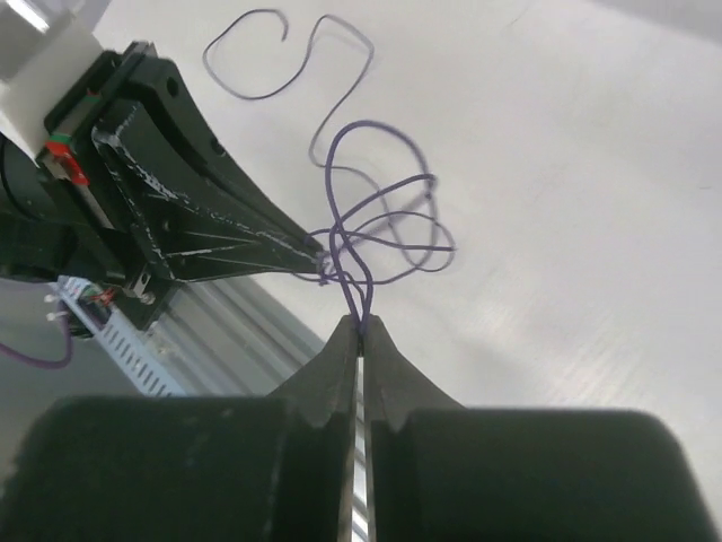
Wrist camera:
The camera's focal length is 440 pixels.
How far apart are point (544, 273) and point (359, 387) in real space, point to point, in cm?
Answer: about 29.5 centimetres
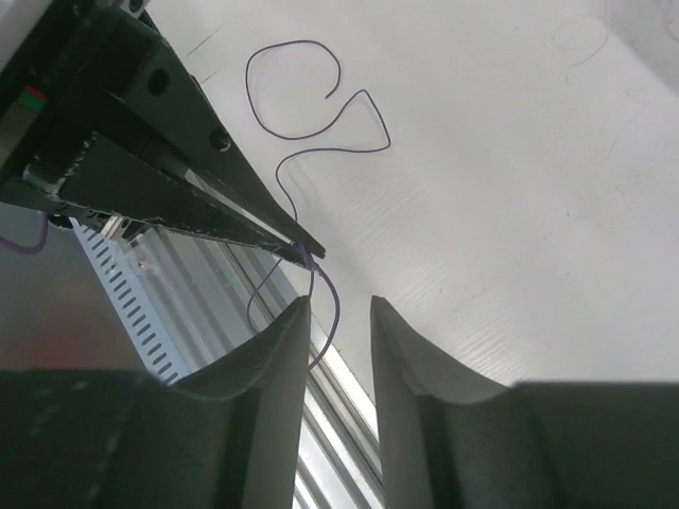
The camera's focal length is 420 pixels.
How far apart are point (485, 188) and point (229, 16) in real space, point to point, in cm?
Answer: about 32.8 centimetres
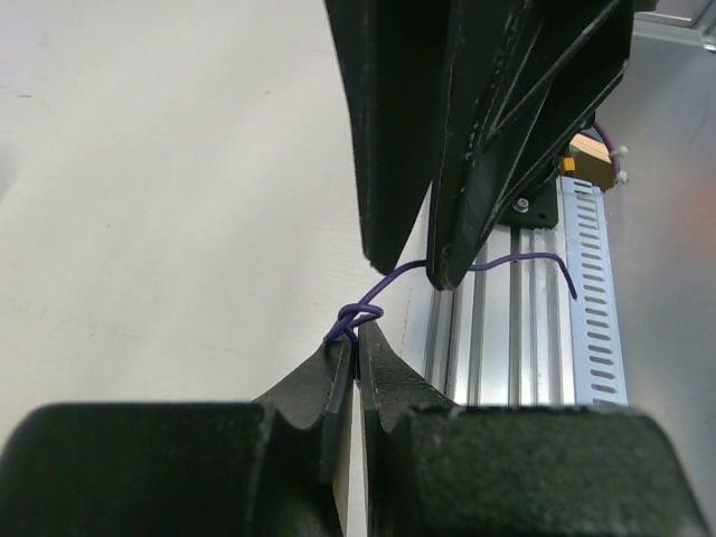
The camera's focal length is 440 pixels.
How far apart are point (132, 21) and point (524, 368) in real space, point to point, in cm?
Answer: about 56.4 centimetres
